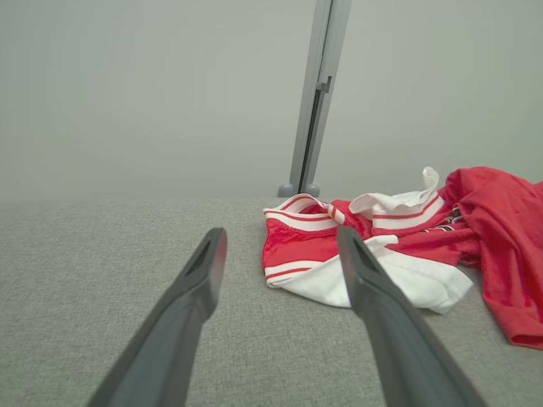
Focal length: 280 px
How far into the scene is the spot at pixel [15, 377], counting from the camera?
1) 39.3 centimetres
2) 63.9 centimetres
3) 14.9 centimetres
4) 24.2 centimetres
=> 3
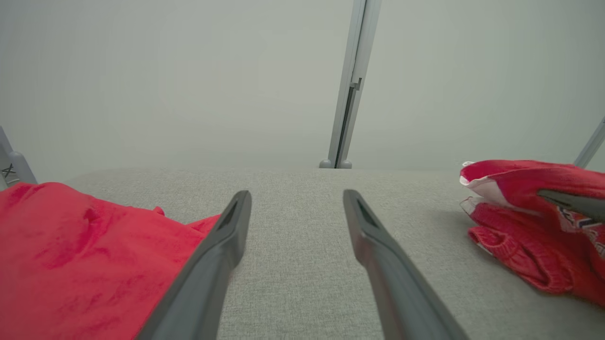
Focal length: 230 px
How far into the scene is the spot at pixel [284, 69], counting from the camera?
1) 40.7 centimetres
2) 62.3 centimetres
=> 2
